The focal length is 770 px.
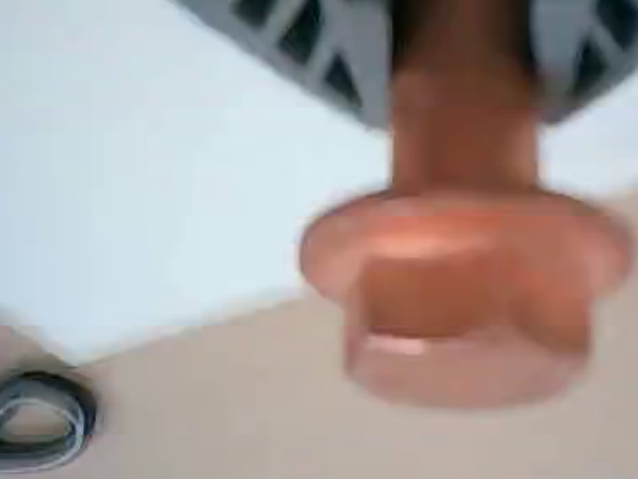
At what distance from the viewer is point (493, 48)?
3.55 inches

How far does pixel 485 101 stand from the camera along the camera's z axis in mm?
87

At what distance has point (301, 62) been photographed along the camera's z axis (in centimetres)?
9.0

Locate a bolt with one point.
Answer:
(464, 282)

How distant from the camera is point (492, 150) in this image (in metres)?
0.085

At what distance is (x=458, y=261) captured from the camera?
3.16 inches

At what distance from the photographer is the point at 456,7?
3.60 inches

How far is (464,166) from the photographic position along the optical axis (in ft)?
0.275
